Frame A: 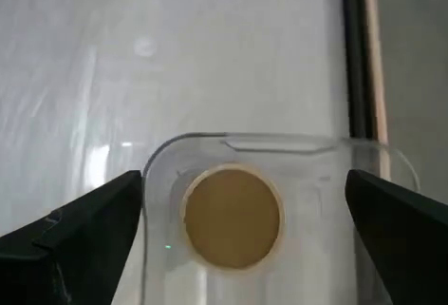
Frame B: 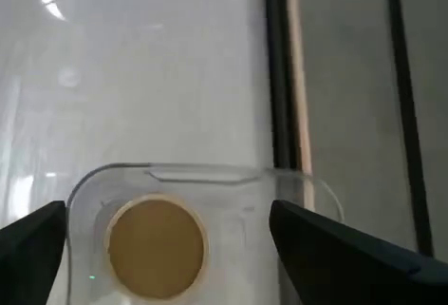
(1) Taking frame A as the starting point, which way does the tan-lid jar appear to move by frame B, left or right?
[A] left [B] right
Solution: A
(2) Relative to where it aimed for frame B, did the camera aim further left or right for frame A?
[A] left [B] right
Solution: A
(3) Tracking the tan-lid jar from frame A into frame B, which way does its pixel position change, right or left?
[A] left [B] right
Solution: A
